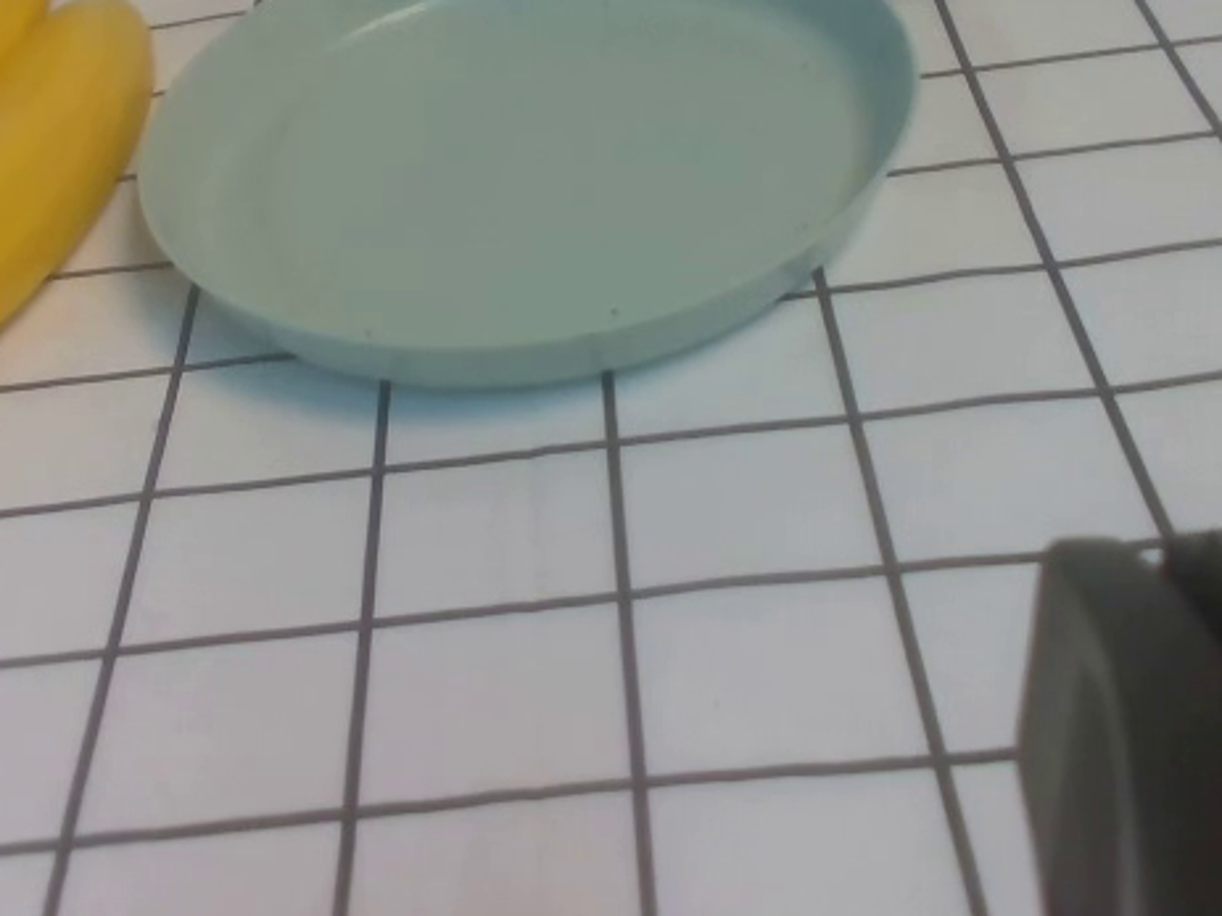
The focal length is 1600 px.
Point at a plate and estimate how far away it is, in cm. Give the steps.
Location: (526, 149)
Edge pixels: (147, 218), (913, 79)
Apparent size = √((913 - 147)² + (218 - 79)²) = 779 px
Physical size ≈ 18.4 cm
Depth = focal length × physical size / apparent size = 1600 × 18.4 / 779 = 37.8 cm
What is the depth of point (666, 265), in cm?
35.9
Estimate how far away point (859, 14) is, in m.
0.41
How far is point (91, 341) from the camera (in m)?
0.37
